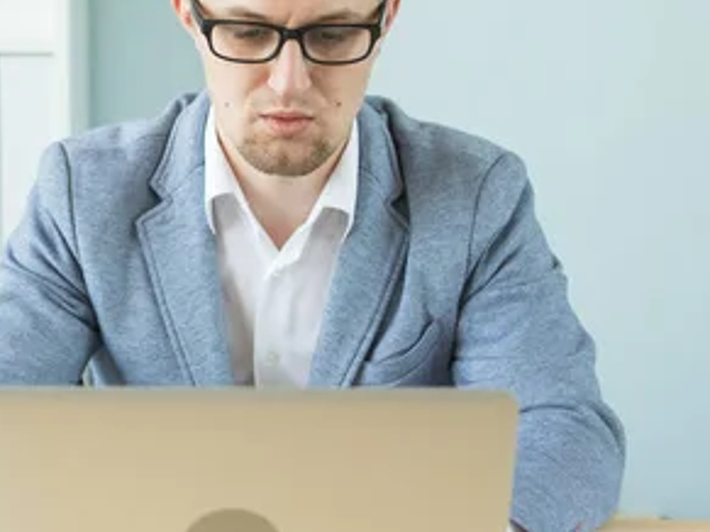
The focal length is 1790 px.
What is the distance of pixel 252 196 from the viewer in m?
1.83

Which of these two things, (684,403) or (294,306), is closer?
(294,306)

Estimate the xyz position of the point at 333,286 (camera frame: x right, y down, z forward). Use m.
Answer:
(-0.02, 0.02, 1.76)

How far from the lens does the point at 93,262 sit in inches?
69.6

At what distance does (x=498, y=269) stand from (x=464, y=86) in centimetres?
122

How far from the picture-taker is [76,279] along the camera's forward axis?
1.79m

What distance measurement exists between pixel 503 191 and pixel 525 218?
1.5 inches

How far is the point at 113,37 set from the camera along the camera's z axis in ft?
9.55

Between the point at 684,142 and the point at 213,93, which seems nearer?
the point at 213,93

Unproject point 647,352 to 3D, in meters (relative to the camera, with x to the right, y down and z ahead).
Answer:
(0.49, 0.14, 3.04)

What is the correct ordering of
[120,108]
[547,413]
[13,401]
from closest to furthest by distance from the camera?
[13,401]
[547,413]
[120,108]

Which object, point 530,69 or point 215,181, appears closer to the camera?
point 215,181

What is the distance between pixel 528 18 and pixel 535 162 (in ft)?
0.78

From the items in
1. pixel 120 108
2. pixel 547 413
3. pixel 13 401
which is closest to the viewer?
pixel 13 401

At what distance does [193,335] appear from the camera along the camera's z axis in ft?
5.77

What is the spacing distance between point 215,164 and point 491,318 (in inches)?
12.4

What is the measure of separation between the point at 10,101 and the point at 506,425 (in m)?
1.64

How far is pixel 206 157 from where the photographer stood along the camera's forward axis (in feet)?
5.93

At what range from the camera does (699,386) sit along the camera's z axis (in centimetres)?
306

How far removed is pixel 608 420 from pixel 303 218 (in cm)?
39

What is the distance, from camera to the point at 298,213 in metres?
1.83

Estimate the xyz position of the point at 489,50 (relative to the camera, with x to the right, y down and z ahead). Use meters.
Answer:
(0.22, -0.35, 2.95)

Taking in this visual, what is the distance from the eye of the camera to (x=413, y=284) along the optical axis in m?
1.77
